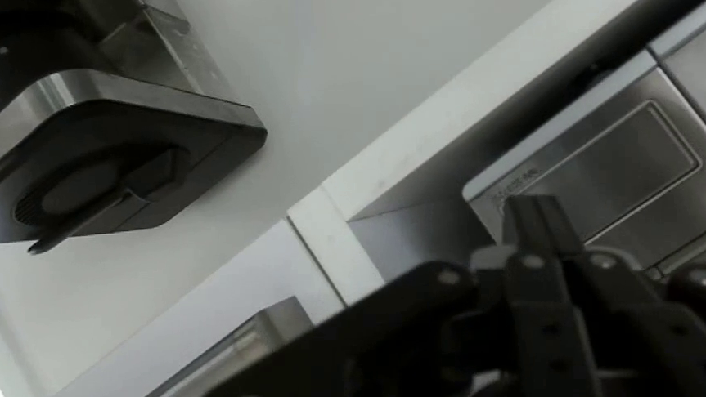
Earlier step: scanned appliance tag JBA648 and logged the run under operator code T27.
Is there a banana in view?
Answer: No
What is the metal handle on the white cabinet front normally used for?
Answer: It is used to pull the drawer or door open.
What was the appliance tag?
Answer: The appliance tag was JBA648.
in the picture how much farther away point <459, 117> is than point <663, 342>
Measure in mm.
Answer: 134 mm
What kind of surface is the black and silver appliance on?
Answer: A white countertop
